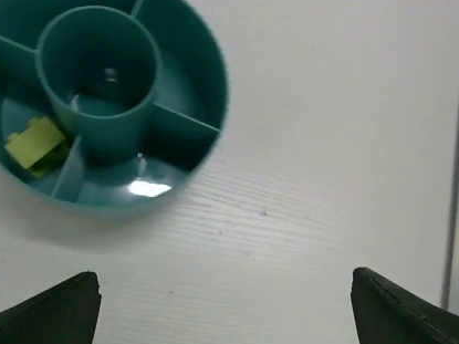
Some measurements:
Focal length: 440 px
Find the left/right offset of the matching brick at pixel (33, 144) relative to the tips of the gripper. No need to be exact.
5 inches left

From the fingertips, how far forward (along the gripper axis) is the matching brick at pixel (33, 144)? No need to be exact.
~5 inches

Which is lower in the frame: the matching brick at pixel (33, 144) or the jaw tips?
the jaw tips

